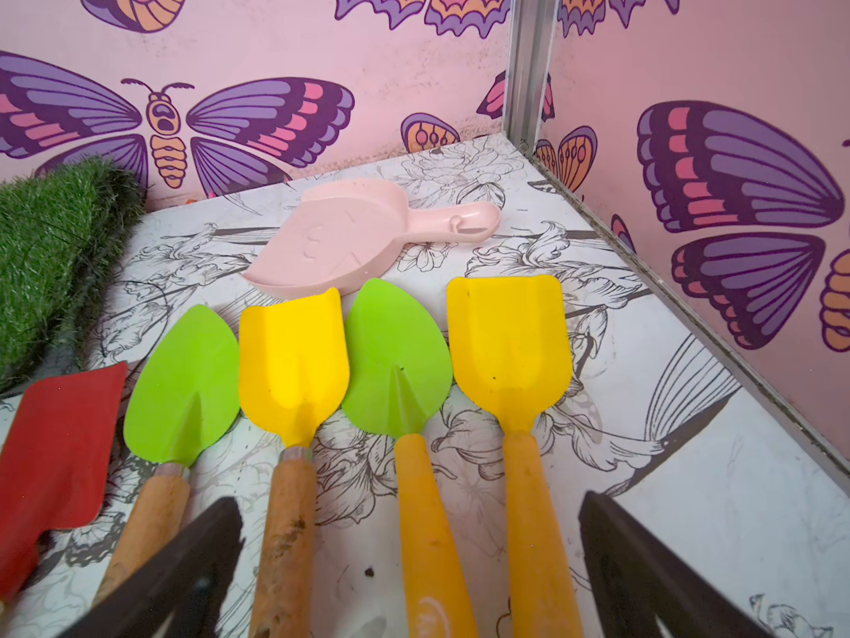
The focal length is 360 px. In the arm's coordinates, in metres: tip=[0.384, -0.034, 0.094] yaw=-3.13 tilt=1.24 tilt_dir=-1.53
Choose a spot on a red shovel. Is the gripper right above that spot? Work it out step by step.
Red shovel: at (45, 486)
Going straight down, the gripper lands at: (425, 568)
Error right in the image ~ -0.206 m
Error up in the image ~ 0.041 m
Image right, in the arm's axes = (cos(yaw), sin(yaw)) = (cos(-3.13), sin(-3.13)) = (-1.000, -0.012)
Image up, in the arm's axes = (-sin(yaw), cos(yaw)) = (0.012, -1.000)
Move = error right * image right + error up * image up = -0.206 * (-1.000, -0.012) + 0.041 * (0.012, -1.000) = (0.206, -0.039) m
Target = tip + move = (0.384, -0.034) + (0.206, -0.039) = (0.590, -0.073) m
Distance to move = sqrt(0.206**2 + (-0.039)**2) = 0.210 m
Lined up (within 0.02 m)? 0.210 >= 0.02, so no
